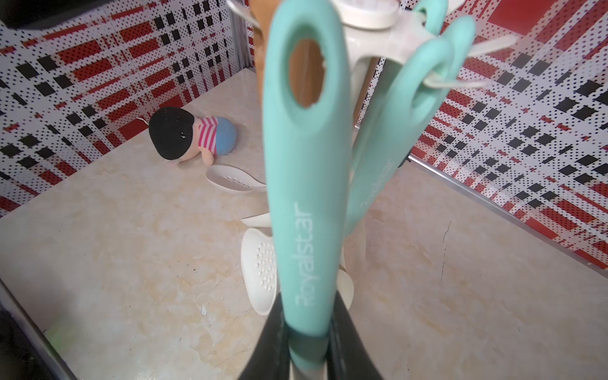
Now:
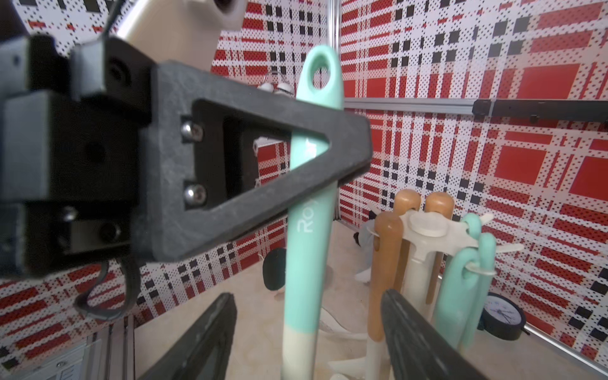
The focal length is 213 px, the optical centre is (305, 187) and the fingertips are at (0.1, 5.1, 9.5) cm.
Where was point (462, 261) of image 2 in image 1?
[421, 69]
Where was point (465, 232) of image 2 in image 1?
[420, 27]
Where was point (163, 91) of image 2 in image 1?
out of view
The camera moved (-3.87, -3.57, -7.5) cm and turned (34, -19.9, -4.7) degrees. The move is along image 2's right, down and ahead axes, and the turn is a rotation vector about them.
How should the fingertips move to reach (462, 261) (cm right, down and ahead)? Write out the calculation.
Match in image 1: (421, 69)
Lens distortion: small
Corrected for the turn = (421, 69) rotated by (-34, 19.9, 4.7) degrees = (524, 209)
Disparity in x = 524 − 462 = 62 px
Pixels from centre = 524 − 305 = 219 px
Depth = (focal length × move right − pixels from centre × move ahead) ÷ disparity = (213 × (-3.87) − 219 × (-7.5)) ÷ 62 = (-824.31 − (-1642.5)) ÷ 62 = 818.19 ÷ 62 = 13.2 cm
Right of the camera ≈ 9.7 cm
Down from the camera ≈ 4.3 cm
From the fingertips = (right, down, depth) − fingertips = (9.7, 4.3, 13.2) − (0.1, 5.1, 9.5) = (9.6, -0.8, 3.7) cm
Would closing now pinch that exact spot? no
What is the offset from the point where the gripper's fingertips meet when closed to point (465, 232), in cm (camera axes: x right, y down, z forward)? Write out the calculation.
Match in image 1: (420, 27)
Lens distortion: small, but non-square pixels can throw off triangulation
Depth by eye ≈ 15.6 cm
Right of the camera ≈ 11.7 cm
Down from the camera ≈ 3.1 cm
From the fingertips = (right, down, depth) − fingertips = (11.7, 3.1, 15.6) − (0.1, 5.1, 9.5) = (11.6, -2.0, 6.1) cm
Would closing now pinch that exact spot? no
